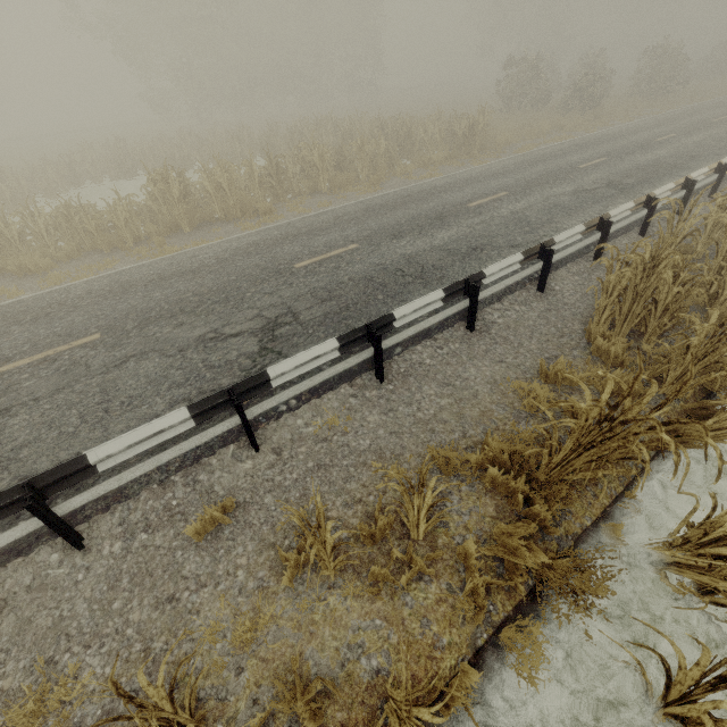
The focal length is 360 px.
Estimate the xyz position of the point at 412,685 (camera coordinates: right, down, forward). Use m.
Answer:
(0.40, 2.59, 2.92)

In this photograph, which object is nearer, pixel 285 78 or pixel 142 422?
pixel 142 422

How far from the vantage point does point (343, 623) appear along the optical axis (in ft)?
10.4

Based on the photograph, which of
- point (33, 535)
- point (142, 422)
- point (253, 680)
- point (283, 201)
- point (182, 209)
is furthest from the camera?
point (283, 201)

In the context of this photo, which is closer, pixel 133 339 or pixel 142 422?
pixel 142 422

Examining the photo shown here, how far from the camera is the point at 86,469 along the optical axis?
3.82 metres

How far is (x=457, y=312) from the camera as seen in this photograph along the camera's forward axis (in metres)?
6.64

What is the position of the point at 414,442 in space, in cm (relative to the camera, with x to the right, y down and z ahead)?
(64, 101, 463)

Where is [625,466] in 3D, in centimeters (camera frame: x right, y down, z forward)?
(308, 121, 428)

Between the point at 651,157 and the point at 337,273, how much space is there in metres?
13.9

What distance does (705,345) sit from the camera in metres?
4.32

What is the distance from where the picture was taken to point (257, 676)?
2.95m

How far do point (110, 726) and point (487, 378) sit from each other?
5.28 meters

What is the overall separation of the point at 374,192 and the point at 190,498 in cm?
1286

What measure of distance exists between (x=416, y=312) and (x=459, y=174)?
11.2 m

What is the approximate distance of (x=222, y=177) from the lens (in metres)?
12.0

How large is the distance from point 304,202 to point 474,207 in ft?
20.4

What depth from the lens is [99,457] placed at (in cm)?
376

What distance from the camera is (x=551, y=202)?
10539mm

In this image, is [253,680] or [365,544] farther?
[365,544]

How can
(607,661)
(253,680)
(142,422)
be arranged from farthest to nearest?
(142,422)
(607,661)
(253,680)

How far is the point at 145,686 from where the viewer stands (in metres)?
2.15
